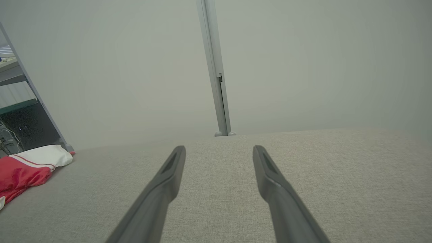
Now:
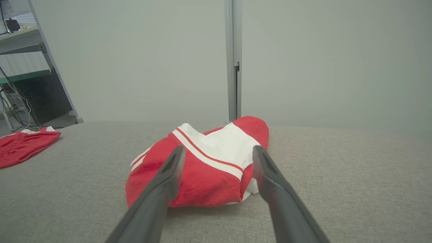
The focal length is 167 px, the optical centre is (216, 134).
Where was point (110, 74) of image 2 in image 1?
[94, 99]
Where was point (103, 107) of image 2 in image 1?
[91, 131]
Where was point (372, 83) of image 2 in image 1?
[354, 79]
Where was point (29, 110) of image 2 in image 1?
[17, 142]
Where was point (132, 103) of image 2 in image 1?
[120, 125]
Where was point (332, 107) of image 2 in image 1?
[318, 106]
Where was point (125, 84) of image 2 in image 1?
[110, 107]
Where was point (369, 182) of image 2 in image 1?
[360, 188]
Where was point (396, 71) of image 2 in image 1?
[376, 64]
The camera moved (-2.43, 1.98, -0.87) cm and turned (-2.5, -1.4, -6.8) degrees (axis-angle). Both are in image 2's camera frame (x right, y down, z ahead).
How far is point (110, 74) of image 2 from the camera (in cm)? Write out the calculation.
Match in image 1: (94, 99)
Lens distortion: small
With the camera's turn undone = (94, 99) rotated by (2.5, 1.4, 6.8) degrees = (104, 78)
Disparity in x = 104 - 110 = -6 px, too small to triangulate
Depth by eye: about 86.2 cm
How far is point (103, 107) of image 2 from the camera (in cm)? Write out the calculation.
Match in image 1: (91, 131)
Lens distortion: small
With the camera's turn undone = (91, 131) rotated by (2.5, 1.4, 6.8) degrees = (98, 109)
Disparity in x = 98 - 103 = -5 px, too small to triangulate
Depth by eye: about 97.8 cm
